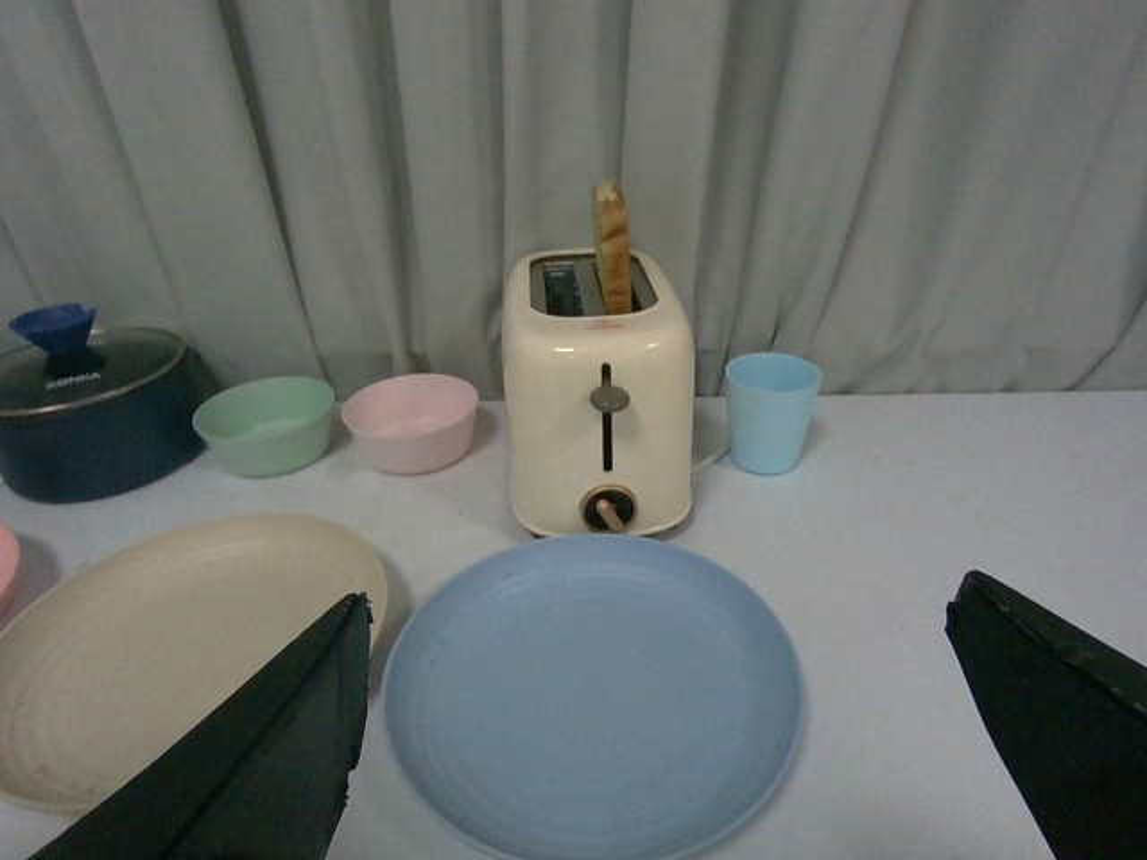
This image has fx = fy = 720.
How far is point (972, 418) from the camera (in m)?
0.675
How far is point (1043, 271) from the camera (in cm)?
63.2
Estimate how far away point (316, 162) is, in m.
0.592
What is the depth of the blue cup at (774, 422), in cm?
63.0
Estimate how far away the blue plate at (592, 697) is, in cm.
38.4
